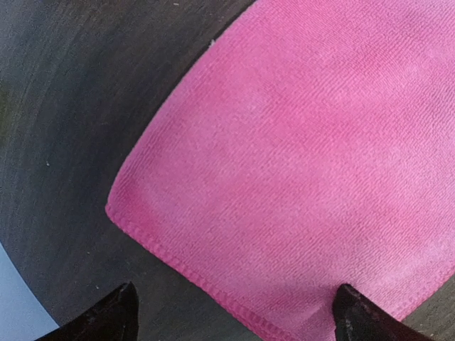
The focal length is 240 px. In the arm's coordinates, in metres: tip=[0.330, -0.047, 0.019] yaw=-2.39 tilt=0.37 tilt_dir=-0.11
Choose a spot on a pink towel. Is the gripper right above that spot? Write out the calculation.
Pink towel: pixel (289, 175)
Where the gripper would land: (241, 289)
Offset right in the picture ≈ 0.019 m
Offset up in the picture ≈ 0.054 m
Picture right, in the arm's axes = (cos(yaw), sin(yaw)) = (cos(-2.39), sin(-2.39)) = (-0.731, -0.683)
Picture up, in the arm's axes = (-sin(yaw), cos(yaw)) = (0.683, -0.731)
Move = offset right * picture right + offset up * picture up = 0.019 * (-0.731, -0.683) + 0.054 * (0.683, -0.731) = (0.023, -0.052) m
Target = tip + move = (0.330, -0.047) + (0.023, -0.052) = (0.353, -0.099) m
Distance to move = sqrt(0.023^2 + (-0.052)^2) = 0.057 m
Lined up (within 0.02 m)? 0.057 >= 0.02, so no
